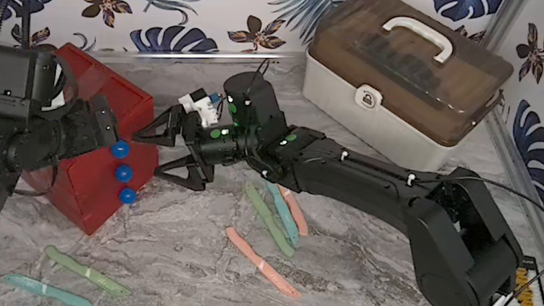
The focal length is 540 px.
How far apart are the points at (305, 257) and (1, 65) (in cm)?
62.5
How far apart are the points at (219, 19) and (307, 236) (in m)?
0.512
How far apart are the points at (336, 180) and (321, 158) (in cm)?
3.4
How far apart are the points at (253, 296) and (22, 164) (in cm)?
52.7
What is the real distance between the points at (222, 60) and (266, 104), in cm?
56.6
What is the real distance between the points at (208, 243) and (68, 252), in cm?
24.6
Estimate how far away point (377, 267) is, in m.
0.930
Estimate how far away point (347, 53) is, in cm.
100.6
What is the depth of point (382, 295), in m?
0.898
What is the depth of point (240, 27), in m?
1.236
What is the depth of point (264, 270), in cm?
92.2
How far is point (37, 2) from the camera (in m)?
1.168
